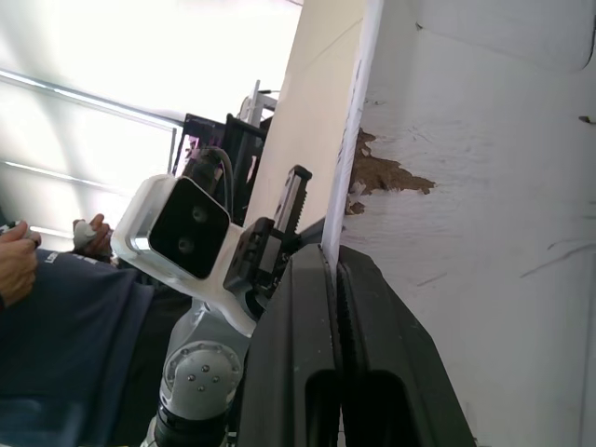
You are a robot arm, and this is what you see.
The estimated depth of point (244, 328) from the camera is 19.2 centimetres.
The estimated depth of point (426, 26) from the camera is 13.3 centimetres.
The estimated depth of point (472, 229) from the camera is 12.6 centimetres.
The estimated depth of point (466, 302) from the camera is 12.2 centimetres.
